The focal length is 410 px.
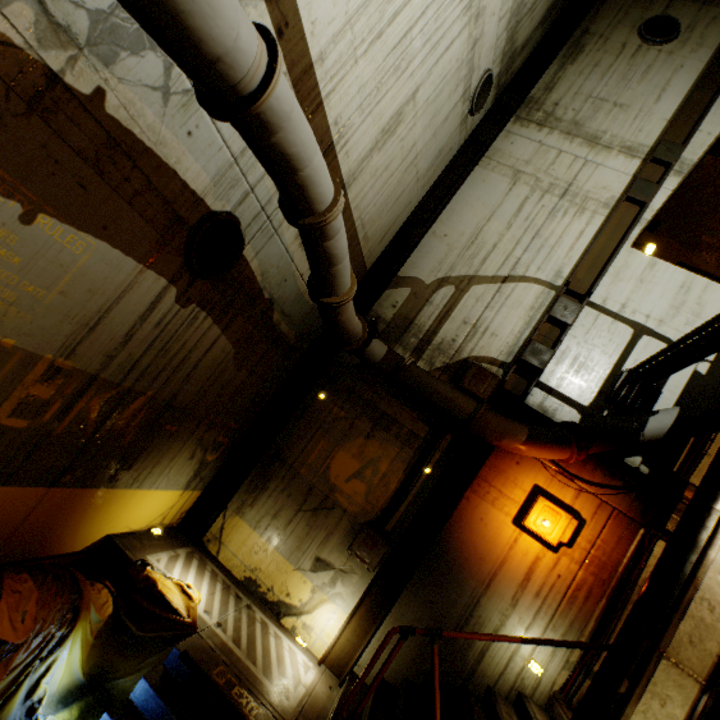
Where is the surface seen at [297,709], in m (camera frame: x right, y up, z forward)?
(-0.82, -4.51, 5.24)

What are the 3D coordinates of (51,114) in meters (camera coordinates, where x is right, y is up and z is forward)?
(-2.14, 1.70, 2.74)

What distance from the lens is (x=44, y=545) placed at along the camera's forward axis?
487cm

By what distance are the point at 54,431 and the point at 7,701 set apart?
2.56 metres

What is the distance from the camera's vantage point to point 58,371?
3801mm

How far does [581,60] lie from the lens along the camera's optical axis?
9707 mm

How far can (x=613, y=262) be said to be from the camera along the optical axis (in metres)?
8.08

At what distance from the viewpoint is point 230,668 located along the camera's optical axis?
508 centimetres

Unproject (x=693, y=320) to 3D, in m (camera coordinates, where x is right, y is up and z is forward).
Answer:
(5.88, 0.70, 7.53)

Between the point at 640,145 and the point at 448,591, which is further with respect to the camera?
the point at 640,145

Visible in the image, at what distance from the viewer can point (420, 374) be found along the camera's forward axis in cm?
716

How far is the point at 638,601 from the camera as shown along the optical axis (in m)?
4.56

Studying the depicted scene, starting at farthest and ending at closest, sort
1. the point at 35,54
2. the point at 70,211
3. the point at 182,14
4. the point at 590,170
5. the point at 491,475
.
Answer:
the point at 590,170 > the point at 491,475 > the point at 70,211 > the point at 35,54 > the point at 182,14

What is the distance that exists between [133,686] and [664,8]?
53.4ft

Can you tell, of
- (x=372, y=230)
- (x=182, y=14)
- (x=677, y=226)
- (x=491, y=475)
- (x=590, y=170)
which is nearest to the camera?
(x=182, y=14)

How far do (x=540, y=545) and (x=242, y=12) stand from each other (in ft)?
24.9

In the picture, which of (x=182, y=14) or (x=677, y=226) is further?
(x=677, y=226)

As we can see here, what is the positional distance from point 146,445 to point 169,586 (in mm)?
2049

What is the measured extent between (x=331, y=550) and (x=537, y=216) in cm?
769

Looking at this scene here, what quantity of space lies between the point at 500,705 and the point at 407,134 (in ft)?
28.8

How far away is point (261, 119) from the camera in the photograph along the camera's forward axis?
2.79 m

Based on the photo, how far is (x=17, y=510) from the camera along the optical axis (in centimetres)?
425

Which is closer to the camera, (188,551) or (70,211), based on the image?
(70,211)
